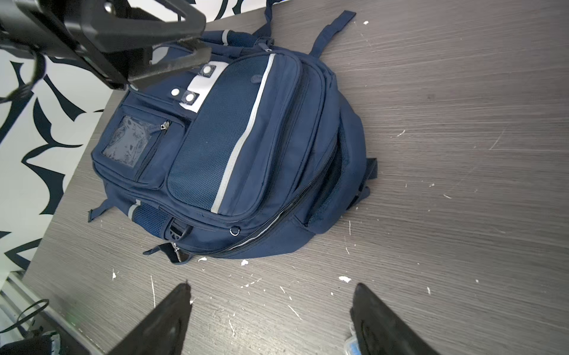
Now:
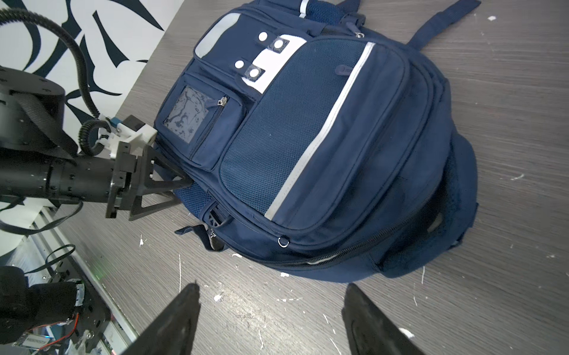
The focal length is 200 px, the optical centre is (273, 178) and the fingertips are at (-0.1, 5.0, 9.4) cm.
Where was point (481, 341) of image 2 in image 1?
[398, 266]
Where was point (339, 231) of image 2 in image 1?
[277, 206]
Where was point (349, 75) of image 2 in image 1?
[261, 81]
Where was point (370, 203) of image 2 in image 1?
[295, 177]
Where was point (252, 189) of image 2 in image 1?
[197, 191]
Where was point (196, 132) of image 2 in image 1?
[140, 156]
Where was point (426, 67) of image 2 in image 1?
[317, 64]
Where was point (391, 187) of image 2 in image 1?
[309, 160]
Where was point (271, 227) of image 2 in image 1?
[219, 220]
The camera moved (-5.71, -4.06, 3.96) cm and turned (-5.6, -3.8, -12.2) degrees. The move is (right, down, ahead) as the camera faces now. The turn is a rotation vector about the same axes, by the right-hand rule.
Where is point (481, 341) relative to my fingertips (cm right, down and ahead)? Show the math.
Same point in image 1: (398, 266)
Lens distortion: small
With the camera's turn undone = (398, 266) rotated by (5.6, 3.8, 12.2) degrees = (391, 272)
Parallax in x = 391 - 481 = -90 px
Pixels from centre = 391 - 273 = 118 px
Depth = (focal length · move right - pixels from centre · move ahead) / parallax = (200 · (-5.71) - 118 · 3.96) / (-90) = (-1142 - 467.28) / (-90) = -1609.28 / (-90) = 17.9 cm
Right of the camera ≈ 18.8 cm
Down from the camera ≈ 13.7 cm
Offset = (right, down, depth) - fingertips = (18.8, 13.7, 17.9) - (-0.1, 5.0, 9.4) = (18.9, 8.7, 8.5) cm
Would the fingertips close on that exact spot? no
